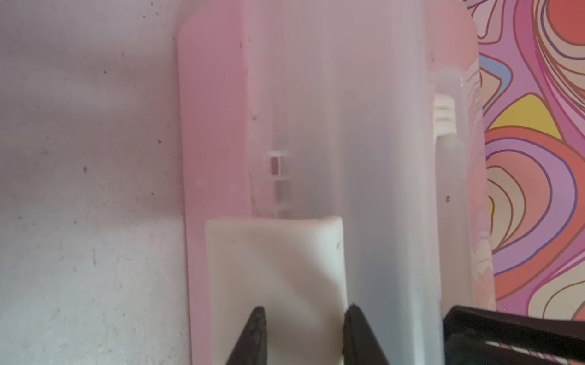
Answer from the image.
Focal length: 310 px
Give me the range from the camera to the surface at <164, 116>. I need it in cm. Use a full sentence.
Looking through the camera, the surface at <164, 116> is about 16.7cm away.
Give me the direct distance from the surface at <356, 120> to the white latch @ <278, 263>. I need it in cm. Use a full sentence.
The segment joining the surface at <356, 120> and the white latch @ <278, 263> has a length of 5.1cm.
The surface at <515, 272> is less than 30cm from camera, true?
no
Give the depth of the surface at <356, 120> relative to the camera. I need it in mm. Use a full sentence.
Along the camera's viewing axis, the surface at <356, 120> is 106mm out.
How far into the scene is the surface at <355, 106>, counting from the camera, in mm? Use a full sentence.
The surface at <355, 106> lies at roughly 105mm from the camera.
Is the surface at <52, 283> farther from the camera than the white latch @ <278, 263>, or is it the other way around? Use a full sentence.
When the surface at <52, 283> and the white latch @ <278, 263> are compared by camera distance, the farther is the surface at <52, 283>.
